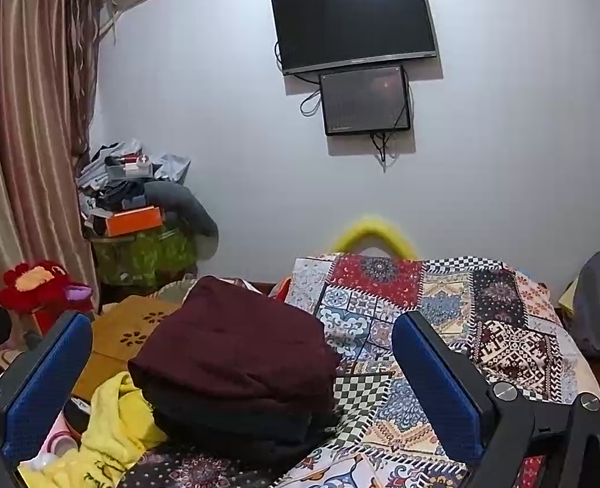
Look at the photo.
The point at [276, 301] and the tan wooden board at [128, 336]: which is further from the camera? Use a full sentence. Between the point at [276, 301] and the tan wooden board at [128, 336], the object deeper in the scene is the tan wooden board at [128, 336].
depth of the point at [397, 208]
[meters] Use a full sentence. Seen from the camera, the point at [397, 208] lies at a depth of 1.617 meters.
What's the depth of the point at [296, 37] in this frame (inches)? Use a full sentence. The z-distance from the camera to the point at [296, 37] is 56.8 inches.
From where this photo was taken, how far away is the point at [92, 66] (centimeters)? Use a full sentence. Seen from the camera, the point at [92, 66] lies at a depth of 175.7 centimeters.
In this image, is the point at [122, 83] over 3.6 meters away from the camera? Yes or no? No
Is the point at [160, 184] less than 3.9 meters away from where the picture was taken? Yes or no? Yes
